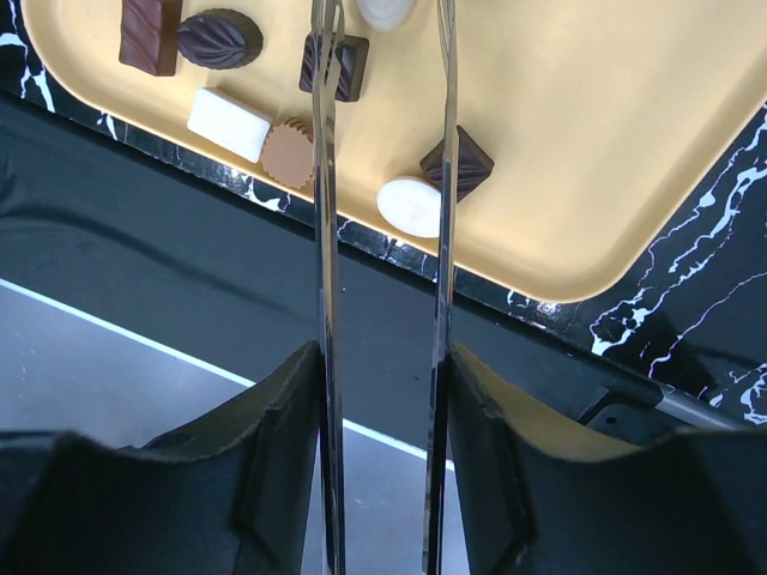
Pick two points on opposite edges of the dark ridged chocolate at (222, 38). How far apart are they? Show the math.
True size ≈ 3.6 cm
Edge pixels: (177, 38), (263, 38)
Size in the image = 263 - 177 = 86 px
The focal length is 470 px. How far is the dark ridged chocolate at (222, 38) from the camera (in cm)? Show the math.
Distance = focal length × true size / size in the image = 470 × 3.6 / 86 = 19.7 cm
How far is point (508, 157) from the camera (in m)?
0.23
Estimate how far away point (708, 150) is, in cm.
20.6
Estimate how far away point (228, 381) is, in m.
0.33
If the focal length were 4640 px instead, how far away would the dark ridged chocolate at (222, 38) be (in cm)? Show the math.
Distance = focal length × true size / size in the image = 4640 × 3.6 / 86 = 194.2 cm
